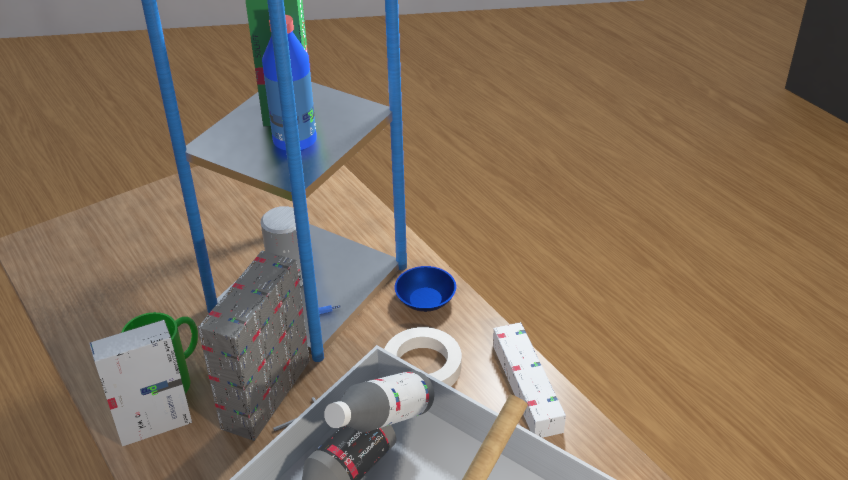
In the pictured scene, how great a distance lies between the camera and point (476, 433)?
1.374 m

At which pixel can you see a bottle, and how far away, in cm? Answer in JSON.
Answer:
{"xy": [382, 402], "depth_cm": 124.4}

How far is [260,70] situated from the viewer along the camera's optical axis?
1.373 metres

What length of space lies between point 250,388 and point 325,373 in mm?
171

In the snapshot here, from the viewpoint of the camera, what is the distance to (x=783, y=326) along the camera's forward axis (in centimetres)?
254.9

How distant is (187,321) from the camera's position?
4.741 ft

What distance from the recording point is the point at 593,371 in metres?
2.442

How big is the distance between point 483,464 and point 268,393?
37.6cm

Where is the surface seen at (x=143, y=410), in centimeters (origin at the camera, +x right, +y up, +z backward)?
(-37.9, -23.0, -136.2)

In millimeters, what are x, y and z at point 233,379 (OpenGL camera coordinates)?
(-249, -182, -1316)

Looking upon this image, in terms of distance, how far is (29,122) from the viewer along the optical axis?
130.48 inches

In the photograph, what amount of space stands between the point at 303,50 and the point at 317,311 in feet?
1.214

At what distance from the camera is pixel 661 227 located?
9.365ft

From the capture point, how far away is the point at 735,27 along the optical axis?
3.731 meters

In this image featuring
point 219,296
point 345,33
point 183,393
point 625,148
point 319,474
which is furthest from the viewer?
point 345,33

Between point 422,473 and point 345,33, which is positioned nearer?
point 422,473

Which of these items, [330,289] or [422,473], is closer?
[422,473]

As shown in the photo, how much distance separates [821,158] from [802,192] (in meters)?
0.200
